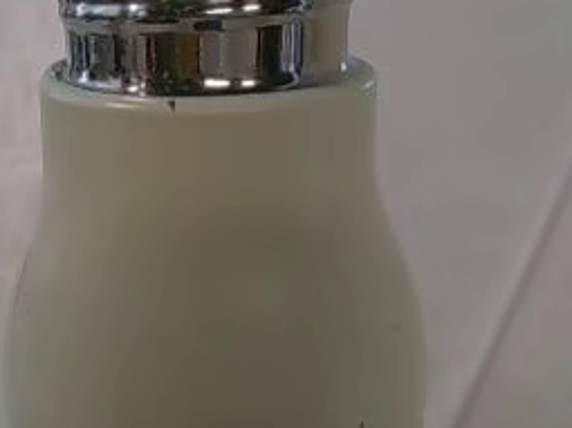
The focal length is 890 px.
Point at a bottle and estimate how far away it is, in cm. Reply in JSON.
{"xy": [216, 357], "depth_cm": 11.8}
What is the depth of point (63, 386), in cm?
12.8
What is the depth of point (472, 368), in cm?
52.5
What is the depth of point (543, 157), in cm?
47.4
